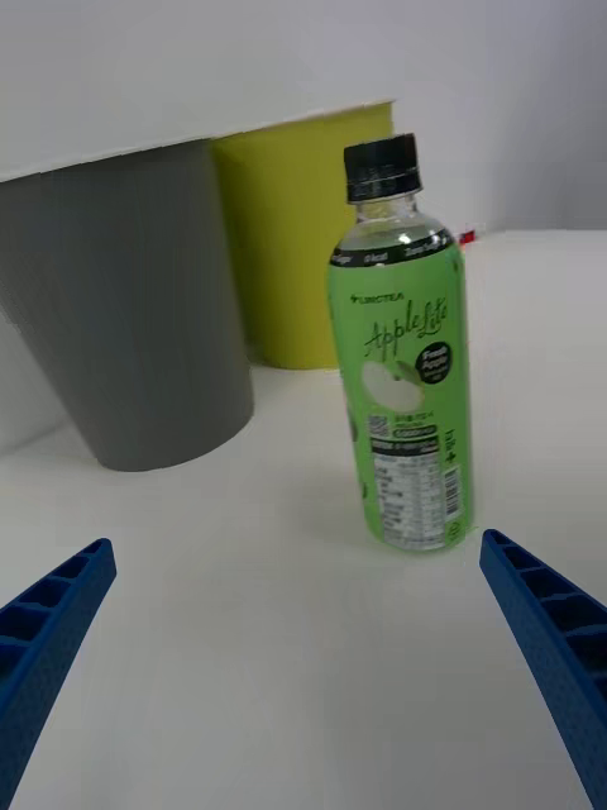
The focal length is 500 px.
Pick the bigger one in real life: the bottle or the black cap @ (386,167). the bottle
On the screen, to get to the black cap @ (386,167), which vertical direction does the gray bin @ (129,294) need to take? up
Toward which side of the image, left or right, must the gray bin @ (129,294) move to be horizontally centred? right
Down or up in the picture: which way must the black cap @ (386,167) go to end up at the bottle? down
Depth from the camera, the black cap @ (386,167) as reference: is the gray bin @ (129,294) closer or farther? farther
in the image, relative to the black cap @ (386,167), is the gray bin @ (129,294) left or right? left
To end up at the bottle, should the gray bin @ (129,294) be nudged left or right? right
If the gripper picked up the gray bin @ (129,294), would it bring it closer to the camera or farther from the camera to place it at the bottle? closer
